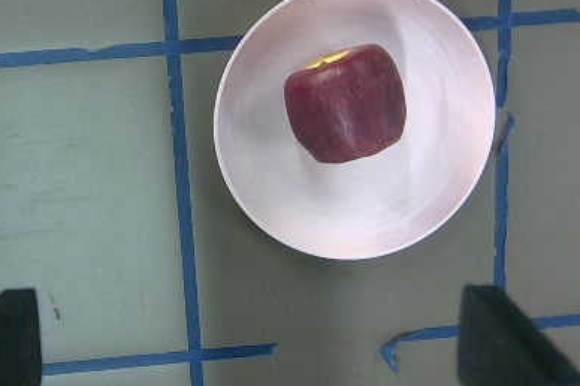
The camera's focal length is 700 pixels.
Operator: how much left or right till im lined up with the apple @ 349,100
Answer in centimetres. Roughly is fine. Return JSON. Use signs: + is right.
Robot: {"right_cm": 7}
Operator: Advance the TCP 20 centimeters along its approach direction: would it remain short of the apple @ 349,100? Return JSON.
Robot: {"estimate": true}
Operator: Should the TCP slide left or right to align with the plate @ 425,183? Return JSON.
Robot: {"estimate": "right"}
